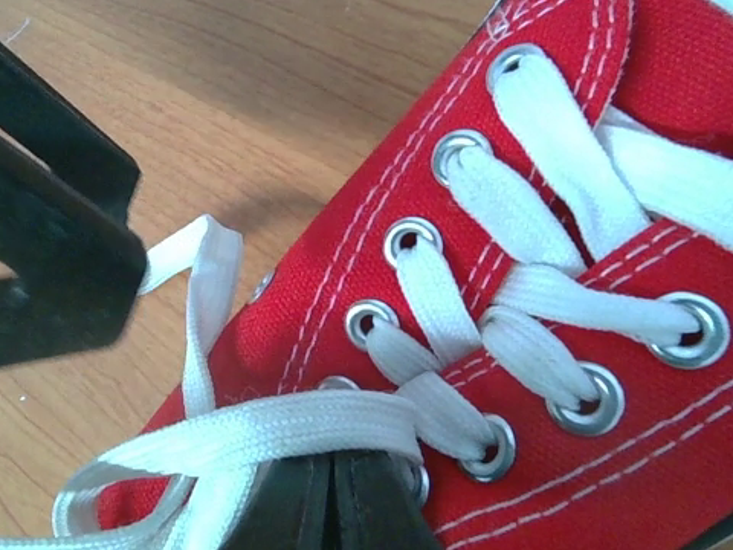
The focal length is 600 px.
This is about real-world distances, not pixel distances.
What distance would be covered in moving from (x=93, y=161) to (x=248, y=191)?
0.063 meters

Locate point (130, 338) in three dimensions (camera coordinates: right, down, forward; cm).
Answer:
(-7.0, 1.9, 17.5)

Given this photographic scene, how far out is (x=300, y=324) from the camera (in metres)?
0.103

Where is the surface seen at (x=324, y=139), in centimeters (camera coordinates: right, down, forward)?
(-1.1, -3.6, 15.7)

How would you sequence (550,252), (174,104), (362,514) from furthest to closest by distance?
(174,104) > (550,252) > (362,514)

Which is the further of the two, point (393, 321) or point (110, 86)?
point (110, 86)

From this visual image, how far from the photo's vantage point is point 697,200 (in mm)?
82

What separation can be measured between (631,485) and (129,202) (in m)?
0.094

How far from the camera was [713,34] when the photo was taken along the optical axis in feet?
0.281

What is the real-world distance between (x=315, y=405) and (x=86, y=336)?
0.033m

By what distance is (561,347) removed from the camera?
0.083 metres

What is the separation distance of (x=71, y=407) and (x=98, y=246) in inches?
5.12

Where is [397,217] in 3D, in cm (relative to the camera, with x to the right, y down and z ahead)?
(0.5, -0.9, 9.8)

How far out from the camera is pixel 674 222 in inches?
3.30

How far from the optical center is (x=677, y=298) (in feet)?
0.268

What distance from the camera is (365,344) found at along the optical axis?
3.93 inches

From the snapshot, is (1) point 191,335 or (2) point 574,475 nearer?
(2) point 574,475

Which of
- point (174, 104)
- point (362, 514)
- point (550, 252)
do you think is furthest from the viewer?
point (174, 104)

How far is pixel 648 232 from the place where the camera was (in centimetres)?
8.5

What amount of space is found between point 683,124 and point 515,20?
1.22 inches

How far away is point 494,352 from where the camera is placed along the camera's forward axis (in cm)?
8.9

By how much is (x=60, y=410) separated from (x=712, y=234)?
18.0 centimetres

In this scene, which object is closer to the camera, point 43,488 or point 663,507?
point 663,507
